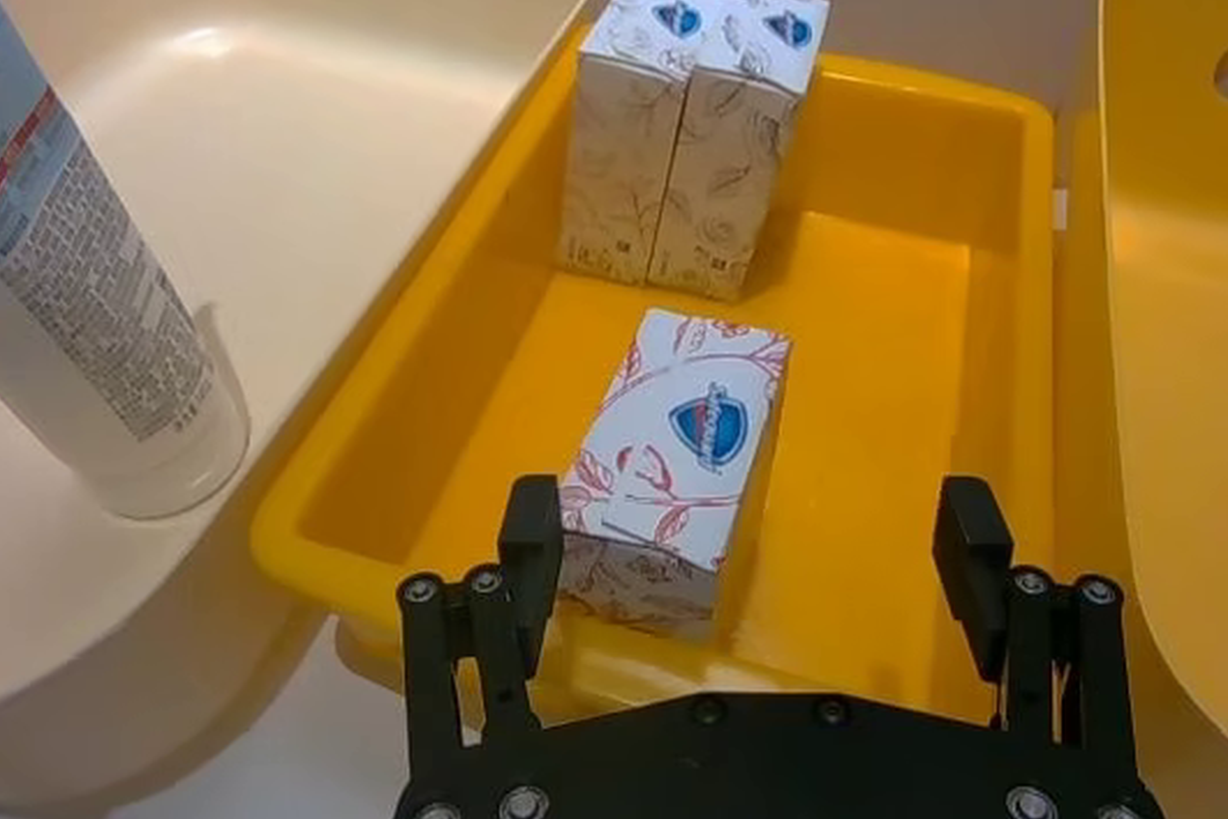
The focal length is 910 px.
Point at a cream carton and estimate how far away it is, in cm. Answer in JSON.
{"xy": [657, 487], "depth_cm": 17.8}
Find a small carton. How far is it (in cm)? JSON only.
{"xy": [755, 63], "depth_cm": 27.6}
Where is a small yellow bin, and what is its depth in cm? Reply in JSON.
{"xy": [905, 255], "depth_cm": 37.2}
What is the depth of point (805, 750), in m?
0.115
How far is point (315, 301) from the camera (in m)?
0.344
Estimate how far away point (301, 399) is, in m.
0.217
